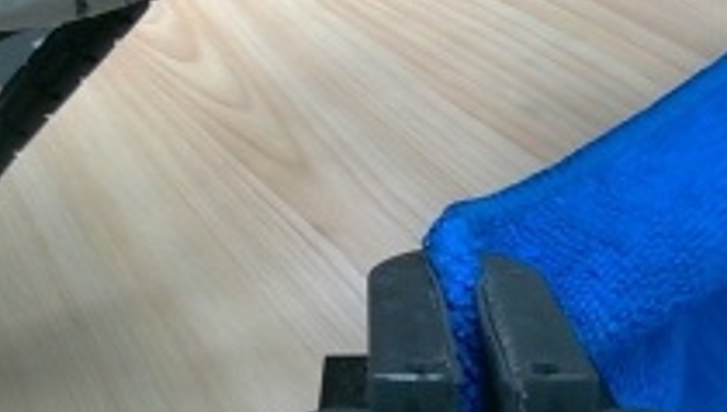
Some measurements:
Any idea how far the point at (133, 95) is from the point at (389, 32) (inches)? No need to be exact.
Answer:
4
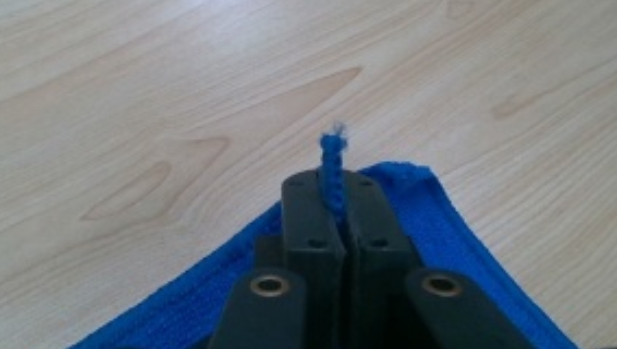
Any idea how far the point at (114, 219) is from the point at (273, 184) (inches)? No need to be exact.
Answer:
2
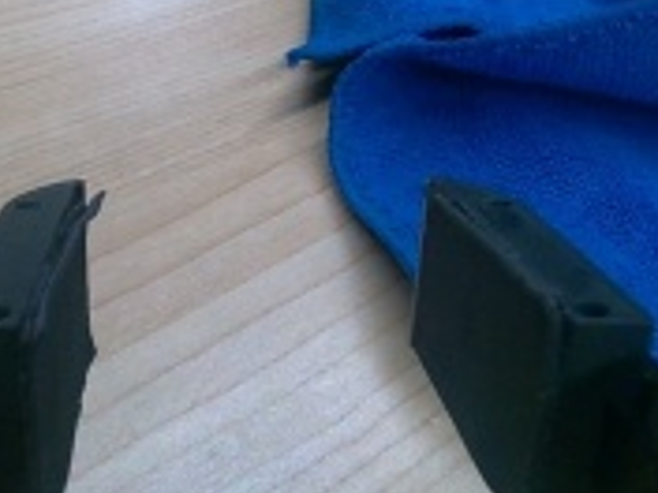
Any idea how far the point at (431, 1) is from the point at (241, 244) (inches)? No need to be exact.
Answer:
3
